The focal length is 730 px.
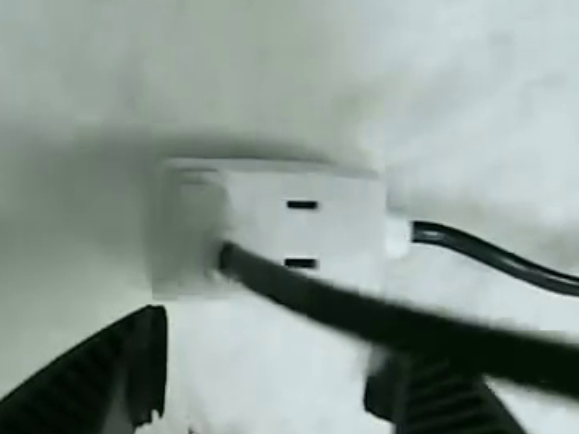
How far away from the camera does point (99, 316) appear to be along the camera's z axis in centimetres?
15.8

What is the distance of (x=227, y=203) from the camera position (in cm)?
13.7

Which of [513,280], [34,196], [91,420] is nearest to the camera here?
[91,420]

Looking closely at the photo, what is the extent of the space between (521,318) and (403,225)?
38 millimetres

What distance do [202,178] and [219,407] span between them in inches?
2.31

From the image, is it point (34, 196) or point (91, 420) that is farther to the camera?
point (34, 196)

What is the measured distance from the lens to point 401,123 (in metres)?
0.164

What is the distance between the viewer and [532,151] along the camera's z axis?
17.0 cm

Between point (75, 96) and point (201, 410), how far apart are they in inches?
2.96

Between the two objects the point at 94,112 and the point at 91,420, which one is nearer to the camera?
the point at 91,420

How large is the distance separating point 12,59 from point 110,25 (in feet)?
0.071

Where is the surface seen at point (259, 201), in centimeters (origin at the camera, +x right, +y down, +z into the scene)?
(-0.6, -0.3, 14.0)

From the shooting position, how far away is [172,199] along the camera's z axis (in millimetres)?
134

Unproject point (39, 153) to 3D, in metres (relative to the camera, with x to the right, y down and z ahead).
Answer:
(-0.053, -0.014, 0.151)

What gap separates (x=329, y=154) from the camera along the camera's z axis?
16.2cm

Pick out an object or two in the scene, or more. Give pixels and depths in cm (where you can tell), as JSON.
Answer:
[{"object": "white socket", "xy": [277, 229], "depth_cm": 14.2}, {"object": "blurred black cable", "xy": [495, 353]}]

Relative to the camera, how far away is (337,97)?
0.161m

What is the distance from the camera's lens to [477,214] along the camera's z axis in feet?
0.556
